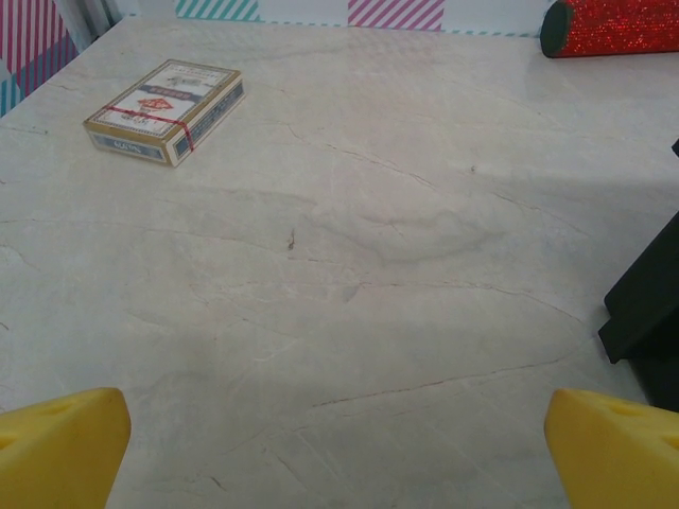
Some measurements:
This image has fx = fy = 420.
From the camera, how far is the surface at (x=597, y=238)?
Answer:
I'd say 20.5 cm.
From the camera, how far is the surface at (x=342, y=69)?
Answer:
I'd say 32.1 cm.
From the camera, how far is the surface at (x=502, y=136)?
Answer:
I'd say 26.1 cm.
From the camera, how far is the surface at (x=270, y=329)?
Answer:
I'd say 17.5 cm.
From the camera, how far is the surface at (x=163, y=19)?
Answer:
I'd say 39.2 cm.
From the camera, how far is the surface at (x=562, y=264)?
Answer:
I'd say 19.4 cm.
